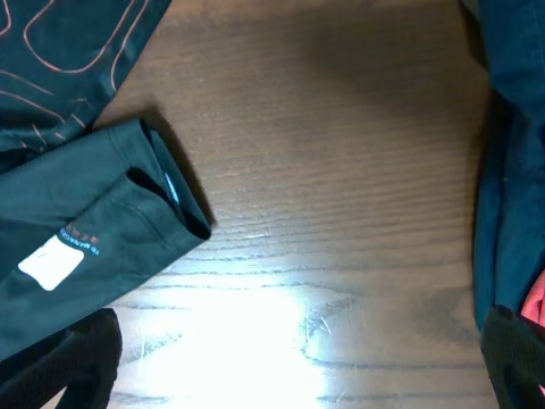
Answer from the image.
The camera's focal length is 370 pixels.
Give the two-axis move, ignoring depth, that centers the gripper on the dark cloth at <544, 35>. In m, please. Roughly is fine. Count right and down as positive.
Answer:
+0.12, -0.07
How far must the end effector move forward until its tips are level with the dark cloth at <544, 35> in m? Roughly is fine.
Answer:
0.13
